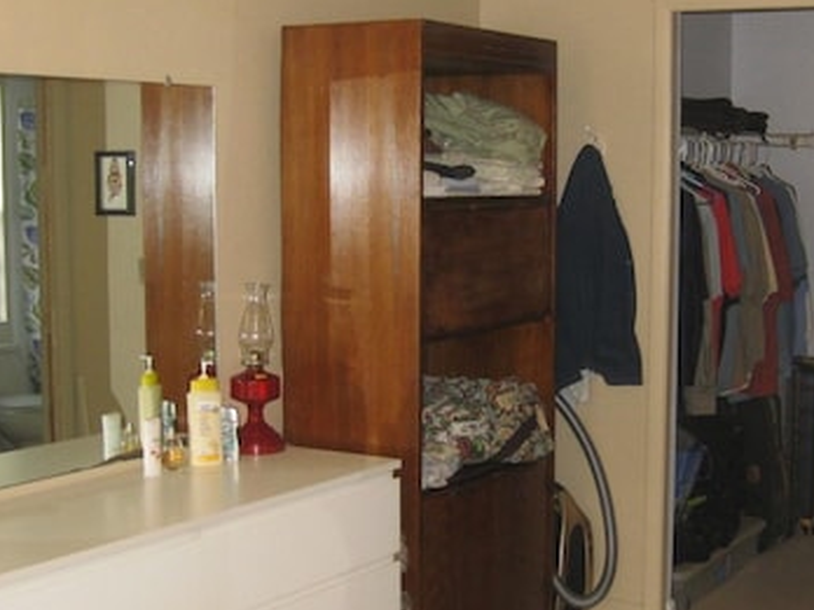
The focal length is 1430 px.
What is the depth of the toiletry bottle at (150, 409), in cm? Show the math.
Endpoints: (148, 355), (151, 478)
Real span ≈ 30.9 cm
Apparent span = √((151 − 148)² + (478 − 355)²) = 123 px
Distance from the camera = focal length × real span / apparent span = 1430 × 30.9 / 123 = 359.2 cm
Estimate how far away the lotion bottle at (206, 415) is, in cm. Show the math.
Endpoints: (204, 364), (204, 466)
Real span ≈ 26.3 cm
Apparent span = 466 − 364 = 102 px
Distance from the camera = focal length × real span / apparent span = 1430 × 26.3 / 102 = 368.7 cm
